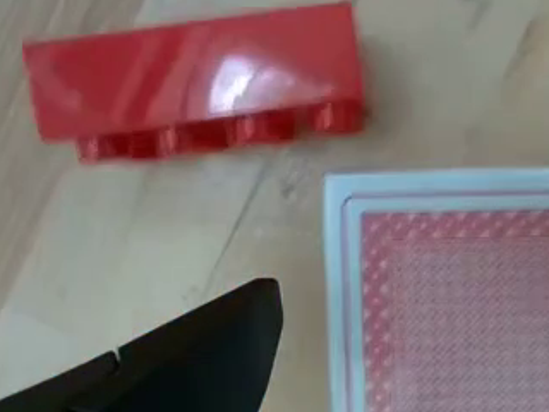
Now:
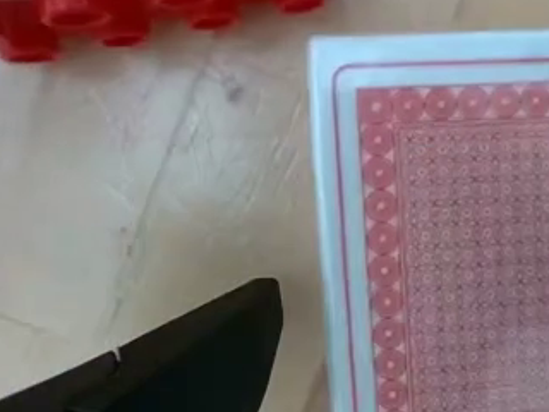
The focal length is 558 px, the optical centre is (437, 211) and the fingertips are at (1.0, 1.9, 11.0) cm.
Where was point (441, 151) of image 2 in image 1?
[424, 261]
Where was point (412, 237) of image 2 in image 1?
[399, 326]
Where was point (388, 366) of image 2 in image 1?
out of view
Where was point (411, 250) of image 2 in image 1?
[398, 335]
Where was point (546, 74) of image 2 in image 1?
[507, 204]
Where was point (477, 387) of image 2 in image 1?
out of view
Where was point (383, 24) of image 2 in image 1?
[409, 142]
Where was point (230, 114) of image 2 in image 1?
[282, 205]
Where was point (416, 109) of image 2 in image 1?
[404, 228]
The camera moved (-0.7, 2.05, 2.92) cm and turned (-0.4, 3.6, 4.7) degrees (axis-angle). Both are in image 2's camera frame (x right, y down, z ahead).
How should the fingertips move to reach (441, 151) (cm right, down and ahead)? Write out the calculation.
In image 1: (424, 261)
Lens distortion: small
With the camera's turn undone = (424, 261) rotated by (0.4, -3.6, -4.7) degrees = (393, 260)
Shift in y = 260 - 151 = 109 px
Pixels from centre = 260 - 211 = 49 px
Depth = (focal length * move down - pixels from centre * move ahead) / shift = (558 * 2.05 - 49 * 2.92) / 109 = (1143.9 - 143.08) / 109 = 1000.82 / 109 = 9.2 cm
Right of the camera = (x - centre x) * depth / focal length = (441 - 437) * 9.2 / 558 = 0.1 cm
Down from the camera = (y - centre y) * depth / focal length = (151 - 211) * 9.2 / 558 = -1.0 cm
Offset = (right, down, depth) - fingertips = (0.1, -1.0, 9.2) - (1.0, 1.9, 11.0) = (-0.9, -2.9, -1.8) cm
Between the fingers? no
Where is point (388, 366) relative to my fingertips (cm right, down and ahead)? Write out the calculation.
In image 1: out of view, so can't triangulate
Estimated depth ~ 10.2 cm
Right of the camera = (x - centre x) * depth / focal length = (388 - 437) * 10.2 / 558 = -0.9 cm
Down from the camera = (y - centre y) * depth / focal length = (366 - 211) * 10.2 / 558 = 2.8 cm
Offset = (right, down, depth) - fingertips = (-0.9, 2.8, 10.2) - (1.0, 1.9, 11.0) = (-1.9, 0.9, -0.8) cm
Between the fingers? yes
